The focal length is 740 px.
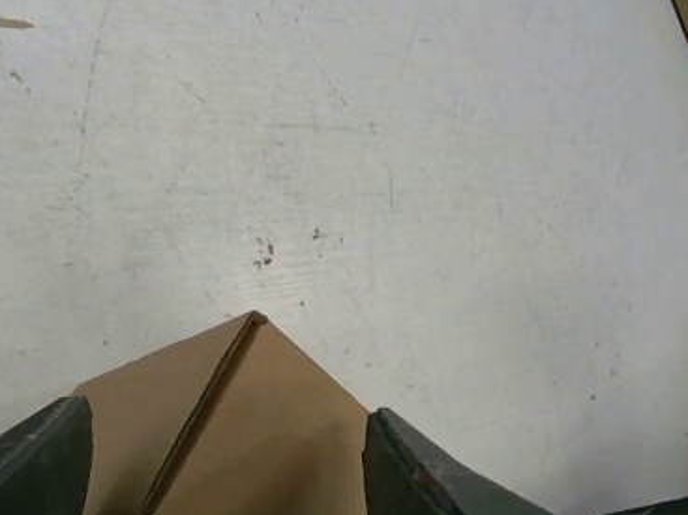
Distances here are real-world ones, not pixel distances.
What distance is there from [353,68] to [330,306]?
102mm

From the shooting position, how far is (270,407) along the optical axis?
0.477 feet

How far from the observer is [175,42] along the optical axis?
0.26m

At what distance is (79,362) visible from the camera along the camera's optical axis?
215 millimetres

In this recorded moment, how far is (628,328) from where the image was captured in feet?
1.33

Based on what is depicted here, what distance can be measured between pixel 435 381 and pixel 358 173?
3.56 inches

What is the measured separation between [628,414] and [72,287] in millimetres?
294

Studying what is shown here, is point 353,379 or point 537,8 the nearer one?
point 353,379

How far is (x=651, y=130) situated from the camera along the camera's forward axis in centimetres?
45.8

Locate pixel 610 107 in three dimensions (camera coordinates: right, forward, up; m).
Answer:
(0.144, 0.435, 0.081)

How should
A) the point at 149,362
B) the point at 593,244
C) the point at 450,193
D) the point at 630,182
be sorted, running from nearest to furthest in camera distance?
the point at 149,362
the point at 450,193
the point at 593,244
the point at 630,182

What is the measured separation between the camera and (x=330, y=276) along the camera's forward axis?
11.19 inches

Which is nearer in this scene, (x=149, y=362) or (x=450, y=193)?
(x=149, y=362)

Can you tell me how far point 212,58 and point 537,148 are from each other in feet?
0.60

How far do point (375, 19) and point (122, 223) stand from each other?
0.16 m

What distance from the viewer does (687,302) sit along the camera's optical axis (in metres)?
0.45

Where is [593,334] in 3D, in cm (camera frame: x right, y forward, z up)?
(12.3, 38.3, -3.9)

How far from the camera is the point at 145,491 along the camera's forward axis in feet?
0.41

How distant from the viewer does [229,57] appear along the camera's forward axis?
0.906ft

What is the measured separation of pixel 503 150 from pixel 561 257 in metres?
0.06

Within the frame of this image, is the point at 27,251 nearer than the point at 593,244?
Yes

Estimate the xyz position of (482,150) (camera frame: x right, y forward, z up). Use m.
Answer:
(0.063, 0.357, 0.048)

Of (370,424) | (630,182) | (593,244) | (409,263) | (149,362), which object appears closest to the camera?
(370,424)
